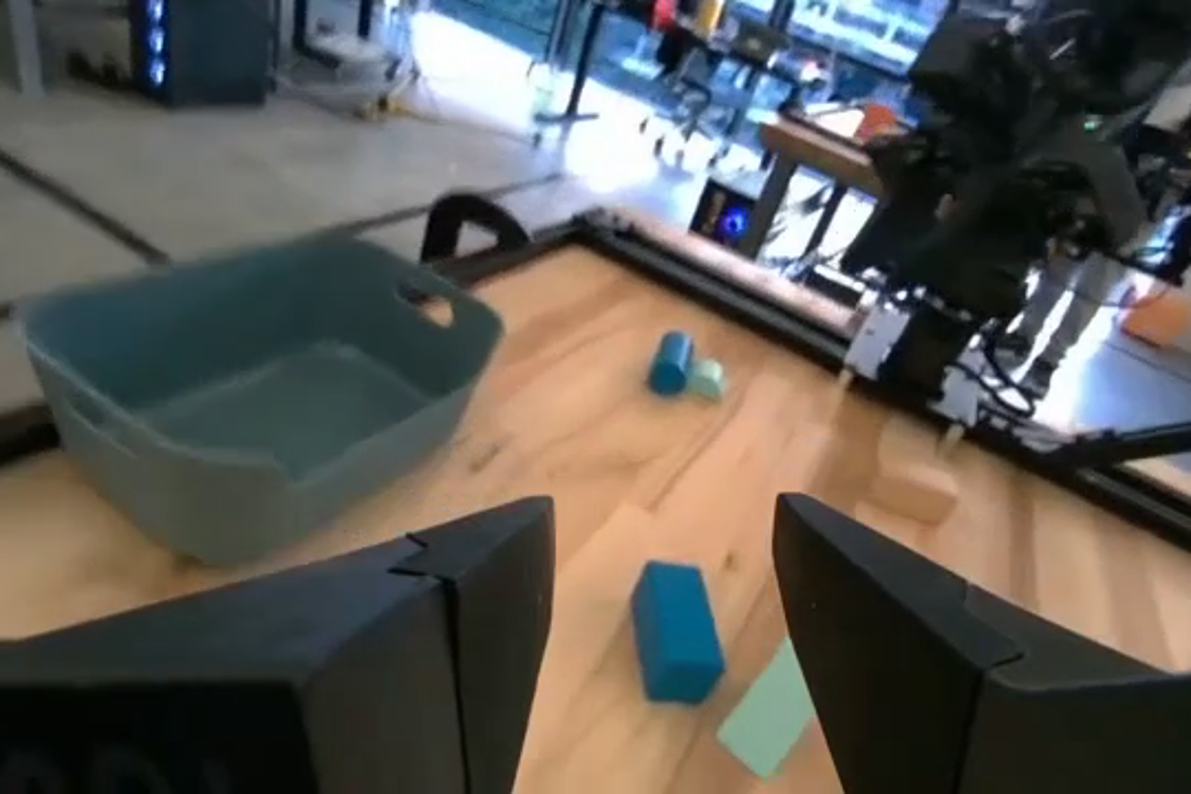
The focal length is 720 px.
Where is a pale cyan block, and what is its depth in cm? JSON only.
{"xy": [770, 711], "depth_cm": 32.4}
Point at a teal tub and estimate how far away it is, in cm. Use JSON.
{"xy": [252, 415], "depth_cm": 39.9}
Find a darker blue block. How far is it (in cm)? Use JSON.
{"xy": [673, 625], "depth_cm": 33.0}
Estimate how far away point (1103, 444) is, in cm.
61.2
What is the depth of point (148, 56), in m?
2.808
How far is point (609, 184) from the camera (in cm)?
382.4
